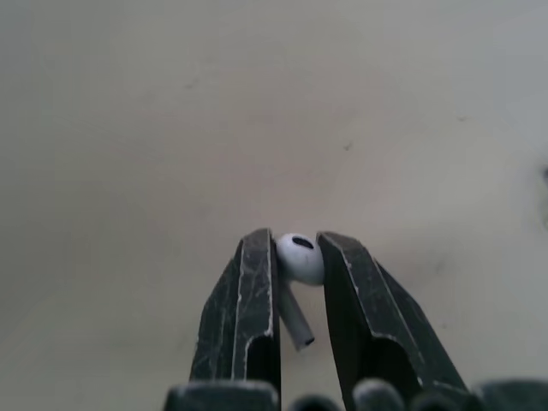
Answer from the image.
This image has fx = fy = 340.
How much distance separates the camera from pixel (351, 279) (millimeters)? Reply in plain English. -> Pixel (351, 279) has a depth from the camera of 69 mm.
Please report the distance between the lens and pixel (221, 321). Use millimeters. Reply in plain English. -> In this image, the depth of pixel (221, 321) is roughly 62 mm.
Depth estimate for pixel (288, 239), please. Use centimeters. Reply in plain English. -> Pixel (288, 239) is at a depth of 9.1 cm.
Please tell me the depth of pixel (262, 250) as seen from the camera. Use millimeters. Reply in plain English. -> The depth of pixel (262, 250) is 82 mm.
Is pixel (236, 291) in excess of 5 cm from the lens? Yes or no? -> yes
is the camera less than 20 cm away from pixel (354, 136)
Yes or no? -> yes
